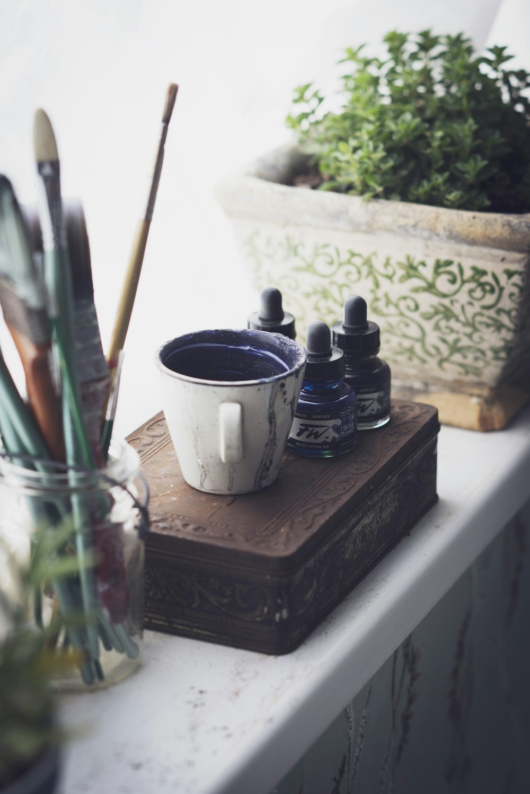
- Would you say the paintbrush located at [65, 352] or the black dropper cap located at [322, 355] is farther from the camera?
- the black dropper cap
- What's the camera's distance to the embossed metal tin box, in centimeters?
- around 74.6 cm
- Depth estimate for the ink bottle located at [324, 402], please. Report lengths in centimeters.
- around 82.0 cm
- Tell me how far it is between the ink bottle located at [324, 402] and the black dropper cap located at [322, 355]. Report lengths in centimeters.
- around 2.9 cm
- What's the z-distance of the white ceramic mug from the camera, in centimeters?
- around 73.8 cm
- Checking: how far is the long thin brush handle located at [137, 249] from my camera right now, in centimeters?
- around 71.9 cm
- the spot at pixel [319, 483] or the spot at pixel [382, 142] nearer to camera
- the spot at pixel [319, 483]
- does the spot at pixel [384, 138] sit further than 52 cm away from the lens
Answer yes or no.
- yes
